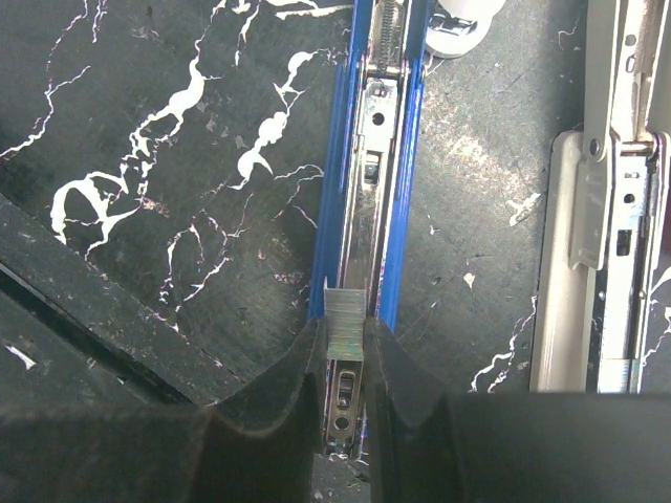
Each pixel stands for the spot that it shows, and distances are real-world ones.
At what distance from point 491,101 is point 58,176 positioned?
0.558 feet

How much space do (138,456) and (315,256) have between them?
141 mm

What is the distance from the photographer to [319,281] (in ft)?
0.579

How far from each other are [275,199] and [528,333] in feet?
0.387

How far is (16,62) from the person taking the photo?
0.572ft

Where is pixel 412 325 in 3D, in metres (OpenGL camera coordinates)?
(0.032, -0.031, -0.187)

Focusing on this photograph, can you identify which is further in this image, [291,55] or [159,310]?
[159,310]

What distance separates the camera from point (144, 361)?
0.211 metres

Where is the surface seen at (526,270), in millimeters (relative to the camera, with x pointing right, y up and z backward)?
(77, -8, -181)

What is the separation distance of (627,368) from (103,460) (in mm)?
175

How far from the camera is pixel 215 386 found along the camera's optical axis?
0.683 feet

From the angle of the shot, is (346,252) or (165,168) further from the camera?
(165,168)

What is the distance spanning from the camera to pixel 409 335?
188 mm

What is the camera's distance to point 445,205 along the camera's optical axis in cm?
17.7

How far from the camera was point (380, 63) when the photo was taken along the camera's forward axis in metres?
0.144

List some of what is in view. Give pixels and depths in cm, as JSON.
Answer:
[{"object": "blue stapler", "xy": [369, 157], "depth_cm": 15.0}]

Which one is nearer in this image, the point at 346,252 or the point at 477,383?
the point at 346,252

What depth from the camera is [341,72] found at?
6.38 inches
